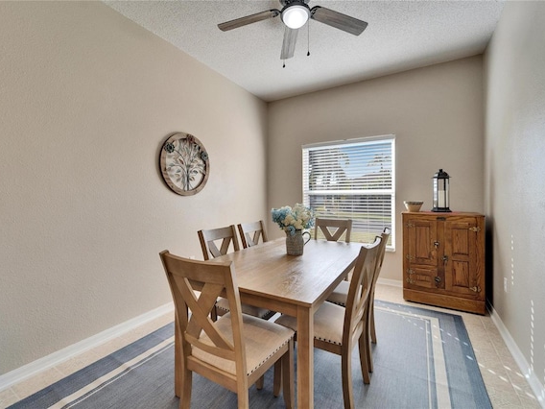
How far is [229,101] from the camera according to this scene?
12.2 ft

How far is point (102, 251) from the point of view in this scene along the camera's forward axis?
7.41 feet

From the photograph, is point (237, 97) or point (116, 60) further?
point (237, 97)

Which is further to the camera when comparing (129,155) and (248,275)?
(129,155)

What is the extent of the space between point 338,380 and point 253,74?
350 cm

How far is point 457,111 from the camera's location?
3.22 m

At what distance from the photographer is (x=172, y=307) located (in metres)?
2.91

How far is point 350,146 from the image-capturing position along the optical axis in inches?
154

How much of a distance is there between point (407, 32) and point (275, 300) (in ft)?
9.54

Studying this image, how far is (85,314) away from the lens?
213cm

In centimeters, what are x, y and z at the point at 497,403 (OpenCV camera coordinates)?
(132, 117, 158)

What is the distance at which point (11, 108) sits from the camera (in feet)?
5.65

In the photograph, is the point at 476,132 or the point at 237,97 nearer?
the point at 476,132

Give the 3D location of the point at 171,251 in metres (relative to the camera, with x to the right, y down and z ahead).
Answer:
(-1.13, 0.52, 2.87)

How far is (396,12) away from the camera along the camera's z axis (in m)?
2.37

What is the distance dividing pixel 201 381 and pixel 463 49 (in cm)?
413

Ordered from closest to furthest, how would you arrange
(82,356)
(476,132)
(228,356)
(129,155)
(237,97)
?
(228,356)
(82,356)
(129,155)
(476,132)
(237,97)

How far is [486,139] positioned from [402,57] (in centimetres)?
133

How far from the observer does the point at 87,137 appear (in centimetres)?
214

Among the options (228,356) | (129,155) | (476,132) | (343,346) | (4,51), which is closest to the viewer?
(228,356)

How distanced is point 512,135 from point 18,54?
3.71 meters

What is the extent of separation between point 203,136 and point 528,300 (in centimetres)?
334

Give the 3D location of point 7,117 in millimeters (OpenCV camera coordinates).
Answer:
(-1780, -582, 1705)
